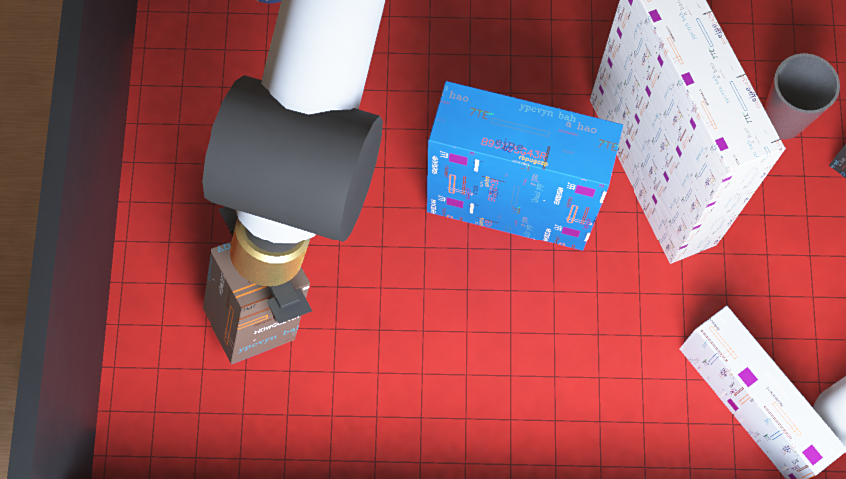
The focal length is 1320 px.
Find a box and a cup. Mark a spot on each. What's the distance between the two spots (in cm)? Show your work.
Box: pixel (761, 397), depth ≈ 126.8 cm
Cup: pixel (802, 91), depth ≈ 142.4 cm
Gap across the image ≈ 32.2 cm
Depth gap = 142.4 - 126.8 = 15.6 cm
Total distance = √(gap across the image² + depth gap²) = √(32.2² + 15.6²) = 35.8 cm
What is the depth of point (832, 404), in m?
1.283
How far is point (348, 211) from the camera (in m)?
1.078
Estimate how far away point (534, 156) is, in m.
1.218
